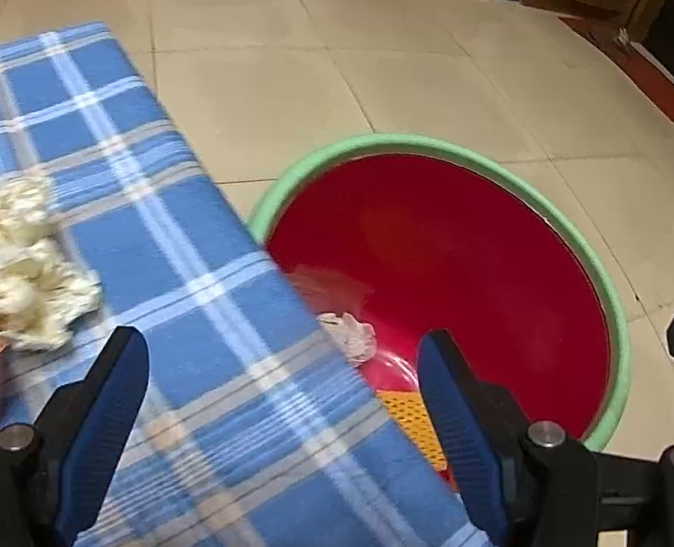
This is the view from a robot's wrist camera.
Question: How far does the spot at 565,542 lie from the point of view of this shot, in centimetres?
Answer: 5.9 cm

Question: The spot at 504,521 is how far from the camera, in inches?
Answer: 2.8 in

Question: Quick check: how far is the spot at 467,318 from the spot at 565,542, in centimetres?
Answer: 39.7 cm

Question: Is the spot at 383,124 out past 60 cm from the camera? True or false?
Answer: True

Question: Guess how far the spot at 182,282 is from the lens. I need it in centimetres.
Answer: 21.6 cm

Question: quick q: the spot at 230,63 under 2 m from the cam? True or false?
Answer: True

